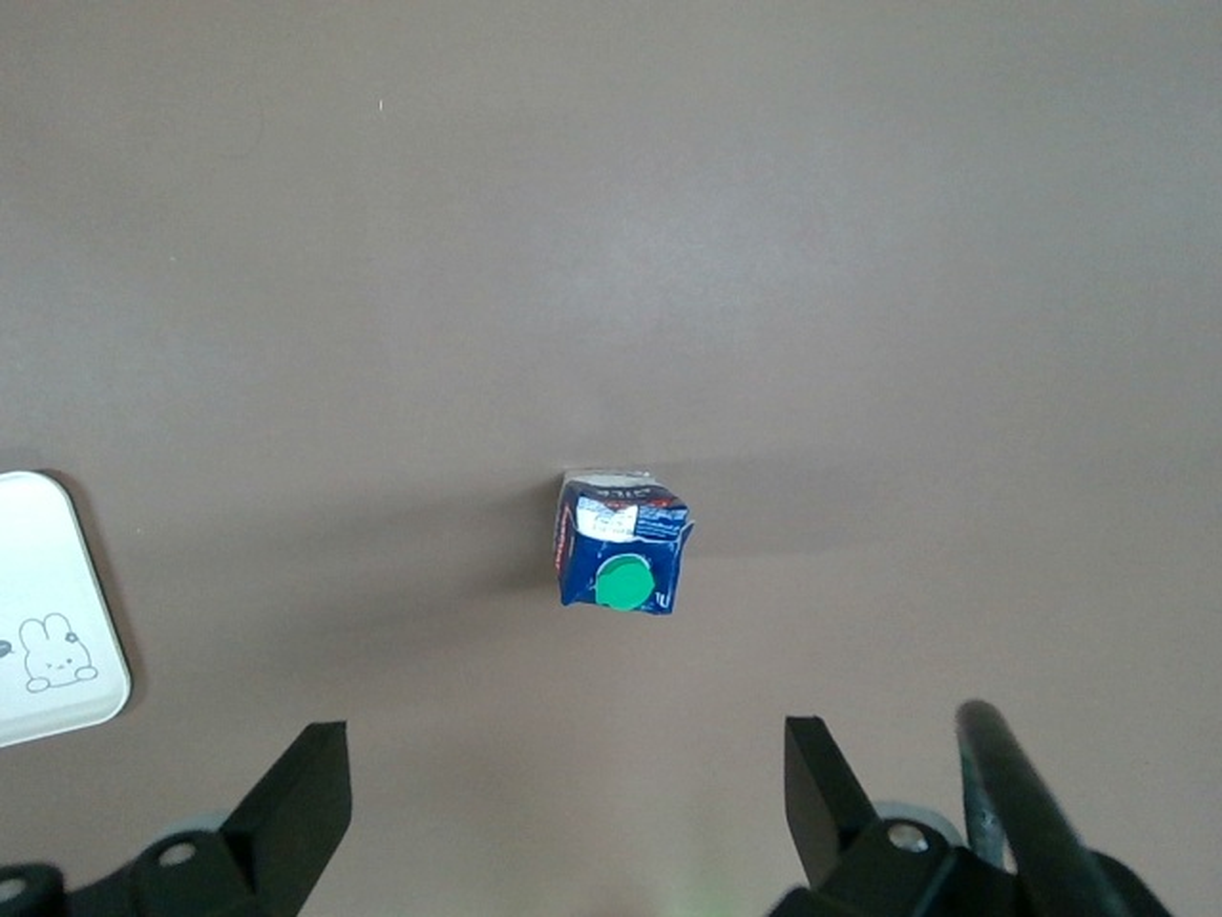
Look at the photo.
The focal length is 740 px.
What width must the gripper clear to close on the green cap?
1.3 inches.
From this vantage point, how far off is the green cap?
16.6 inches.
